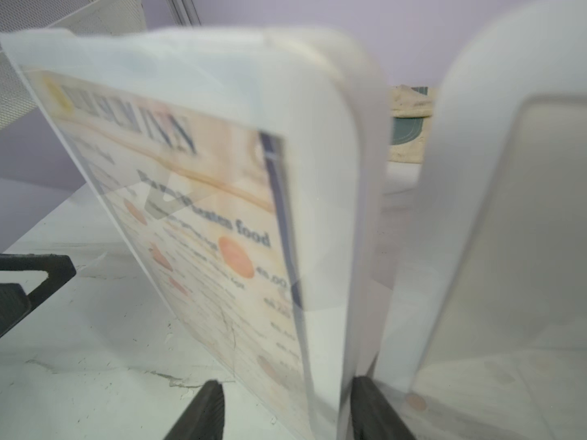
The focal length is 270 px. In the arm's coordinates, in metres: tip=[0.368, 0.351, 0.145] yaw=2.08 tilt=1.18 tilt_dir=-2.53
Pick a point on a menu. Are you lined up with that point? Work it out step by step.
Menu: at (184, 173)
Spot straight below the gripper: (308, 419)
Gap right in the image: about -0.012 m
Gap up in the image: about 0.035 m
Image right, in the arm's axes = (cos(yaw), sin(yaw)) = (cos(2.08), sin(2.08)) = (-0.487, 0.873)
Image up, in the arm's axes = (-sin(yaw), cos(yaw)) = (-0.873, -0.487)
Move = gap right * image right + gap up * image up = -0.012 * (-0.487, 0.873) + 0.035 * (-0.873, -0.487) = (-0.025, -0.028) m
Target = tip + move = (0.368, 0.351) + (-0.025, -0.028) = (0.343, 0.323) m
Length of the move = sqrt((-0.025)^2 + (-0.028)^2) = 0.038 m
Lined up (within 0.02 m)? 0.038 >= 0.02, so no
